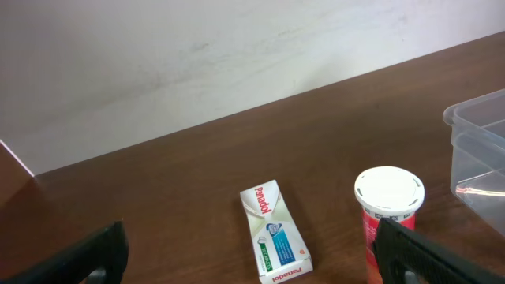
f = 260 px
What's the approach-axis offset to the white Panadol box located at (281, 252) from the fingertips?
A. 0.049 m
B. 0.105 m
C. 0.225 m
B
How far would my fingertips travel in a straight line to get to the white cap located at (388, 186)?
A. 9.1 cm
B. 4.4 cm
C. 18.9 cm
A
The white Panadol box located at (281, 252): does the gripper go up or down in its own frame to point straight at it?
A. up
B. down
B
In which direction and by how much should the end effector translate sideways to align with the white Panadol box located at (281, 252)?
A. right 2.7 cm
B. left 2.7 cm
A
